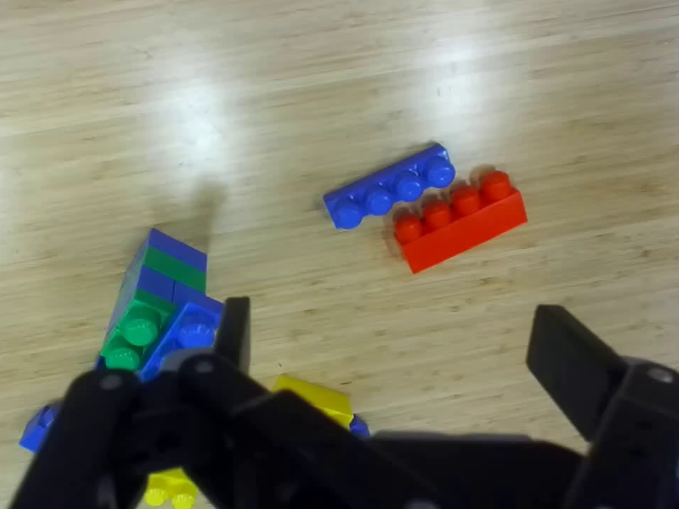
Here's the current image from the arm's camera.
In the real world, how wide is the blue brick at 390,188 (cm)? 3.8cm wide.
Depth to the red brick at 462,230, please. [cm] Roughly 52.5cm.
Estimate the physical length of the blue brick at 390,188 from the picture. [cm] Roughly 12.4cm.
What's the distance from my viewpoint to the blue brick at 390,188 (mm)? Roughly 499mm from the viewpoint.
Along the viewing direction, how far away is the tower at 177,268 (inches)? That's 18.8in.
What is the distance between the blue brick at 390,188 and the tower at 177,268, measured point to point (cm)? Somewhere around 21.5cm.
